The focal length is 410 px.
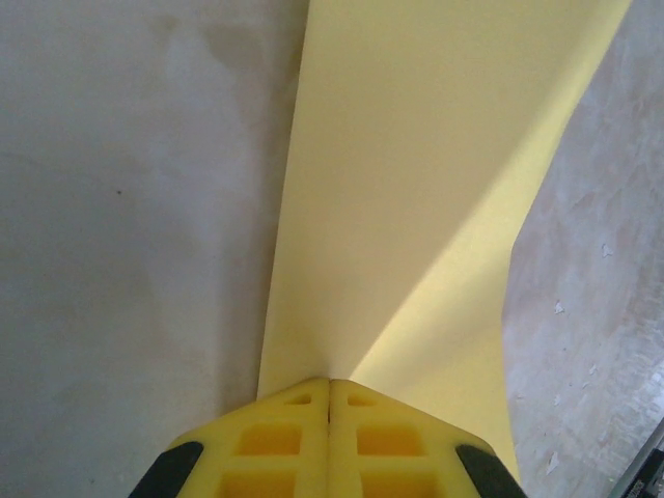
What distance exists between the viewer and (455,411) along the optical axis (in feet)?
0.408

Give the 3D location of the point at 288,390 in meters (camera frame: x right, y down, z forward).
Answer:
(-0.007, 0.028, 0.083)

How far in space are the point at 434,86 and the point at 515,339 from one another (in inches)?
4.30

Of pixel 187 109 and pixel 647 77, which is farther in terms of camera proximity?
pixel 647 77

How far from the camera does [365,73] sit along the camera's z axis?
0.246 feet

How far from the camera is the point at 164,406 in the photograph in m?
0.070

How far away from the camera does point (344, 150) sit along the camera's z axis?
7.8 cm

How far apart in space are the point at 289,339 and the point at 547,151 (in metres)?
0.102

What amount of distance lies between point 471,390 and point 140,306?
104 mm

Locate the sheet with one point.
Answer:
(415, 187)

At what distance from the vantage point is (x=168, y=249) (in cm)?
6.6

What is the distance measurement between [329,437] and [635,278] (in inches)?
10.35

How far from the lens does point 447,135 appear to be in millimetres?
92

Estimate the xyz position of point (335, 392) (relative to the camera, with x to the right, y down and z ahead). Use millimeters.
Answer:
(2, 28, 82)

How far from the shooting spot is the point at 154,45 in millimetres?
58

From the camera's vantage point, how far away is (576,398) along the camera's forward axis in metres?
0.220

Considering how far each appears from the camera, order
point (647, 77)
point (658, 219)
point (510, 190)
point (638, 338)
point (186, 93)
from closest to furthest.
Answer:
point (186, 93)
point (510, 190)
point (647, 77)
point (658, 219)
point (638, 338)

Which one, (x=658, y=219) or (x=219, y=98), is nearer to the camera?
(x=219, y=98)
